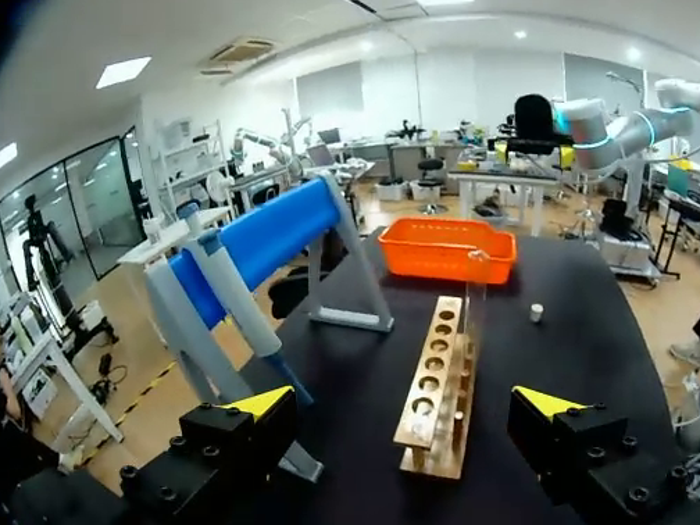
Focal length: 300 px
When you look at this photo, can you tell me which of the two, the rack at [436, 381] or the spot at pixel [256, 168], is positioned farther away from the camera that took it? the spot at pixel [256, 168]
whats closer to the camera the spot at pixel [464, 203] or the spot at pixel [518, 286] the spot at pixel [518, 286]
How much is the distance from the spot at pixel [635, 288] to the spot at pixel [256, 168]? roughly 4.09 m
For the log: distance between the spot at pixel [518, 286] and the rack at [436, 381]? roughly 0.36 m
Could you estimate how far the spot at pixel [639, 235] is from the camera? roughly 1.46 m
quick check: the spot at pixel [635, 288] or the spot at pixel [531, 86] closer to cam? the spot at pixel [635, 288]
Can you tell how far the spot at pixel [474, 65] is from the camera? roughly 3.85 m
